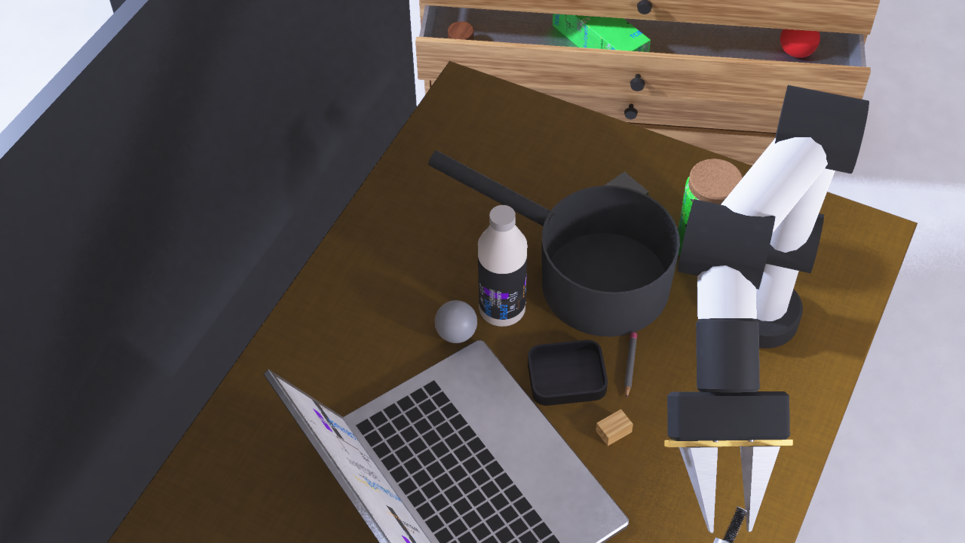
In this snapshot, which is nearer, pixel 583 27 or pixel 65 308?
pixel 65 308

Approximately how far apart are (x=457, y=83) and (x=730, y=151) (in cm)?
104.3

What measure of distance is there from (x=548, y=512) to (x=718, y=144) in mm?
1457

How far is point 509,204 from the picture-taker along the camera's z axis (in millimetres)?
1685

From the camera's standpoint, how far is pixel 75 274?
139.1cm

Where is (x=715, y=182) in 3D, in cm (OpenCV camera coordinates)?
(28.6, -10.9, 164.3)

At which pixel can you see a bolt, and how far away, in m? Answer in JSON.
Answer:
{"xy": [733, 526], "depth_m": 1.235}

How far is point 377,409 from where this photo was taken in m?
1.607

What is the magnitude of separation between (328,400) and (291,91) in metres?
0.393

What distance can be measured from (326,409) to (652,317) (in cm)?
42.9

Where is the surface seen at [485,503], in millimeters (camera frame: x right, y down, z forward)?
(4, 265, 1531)

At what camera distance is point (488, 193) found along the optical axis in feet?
5.542

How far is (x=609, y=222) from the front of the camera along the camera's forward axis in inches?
69.11

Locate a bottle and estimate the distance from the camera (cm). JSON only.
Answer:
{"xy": [502, 269], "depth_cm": 159.5}

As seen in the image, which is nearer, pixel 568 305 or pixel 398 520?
pixel 398 520

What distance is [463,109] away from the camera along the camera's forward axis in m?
1.914

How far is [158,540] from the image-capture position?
4.995ft

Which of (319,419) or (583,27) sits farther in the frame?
(583,27)

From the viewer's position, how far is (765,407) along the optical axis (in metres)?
1.237
